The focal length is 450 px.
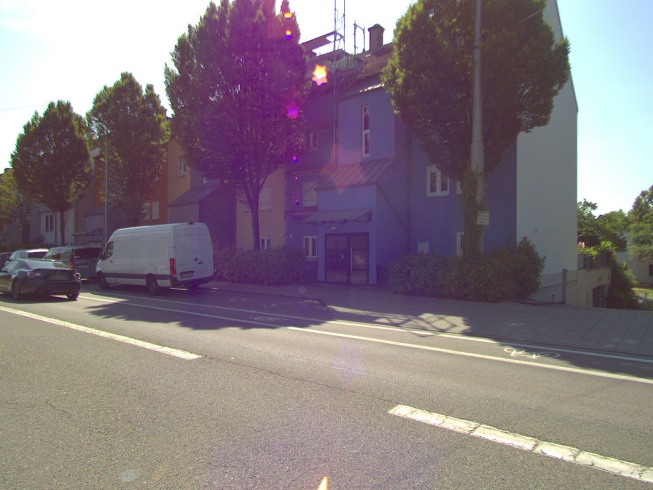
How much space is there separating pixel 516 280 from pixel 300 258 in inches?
339

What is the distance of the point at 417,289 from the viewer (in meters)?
14.7

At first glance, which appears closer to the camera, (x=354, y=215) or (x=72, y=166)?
(x=354, y=215)

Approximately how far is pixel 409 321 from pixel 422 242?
332 inches

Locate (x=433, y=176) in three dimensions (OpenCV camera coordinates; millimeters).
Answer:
(4366, -2722, 18665)

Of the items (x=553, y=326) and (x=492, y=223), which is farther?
(x=492, y=223)

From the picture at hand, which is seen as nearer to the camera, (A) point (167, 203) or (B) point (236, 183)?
(B) point (236, 183)

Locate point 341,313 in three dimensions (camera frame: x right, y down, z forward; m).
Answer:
(0.40, 1.79, 12.07)

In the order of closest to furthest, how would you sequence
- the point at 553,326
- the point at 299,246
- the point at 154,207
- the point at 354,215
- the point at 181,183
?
the point at 553,326 → the point at 354,215 → the point at 299,246 → the point at 181,183 → the point at 154,207

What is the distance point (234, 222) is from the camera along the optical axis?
25.9m

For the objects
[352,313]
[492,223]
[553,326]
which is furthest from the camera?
[492,223]

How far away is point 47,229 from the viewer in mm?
41693

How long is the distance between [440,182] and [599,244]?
61.7 feet

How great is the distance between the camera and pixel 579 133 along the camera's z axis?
25.7 metres

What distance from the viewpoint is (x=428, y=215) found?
1867 centimetres

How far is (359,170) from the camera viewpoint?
18.9 metres

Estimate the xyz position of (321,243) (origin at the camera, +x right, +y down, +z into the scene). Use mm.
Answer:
(-218, -69, 18781)

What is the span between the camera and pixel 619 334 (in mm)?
9256

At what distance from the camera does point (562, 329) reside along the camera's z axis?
383 inches

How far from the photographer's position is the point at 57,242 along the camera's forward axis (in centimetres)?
3987

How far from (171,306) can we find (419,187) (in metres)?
11.0

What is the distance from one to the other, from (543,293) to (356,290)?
6.45 m

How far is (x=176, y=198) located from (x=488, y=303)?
22714mm
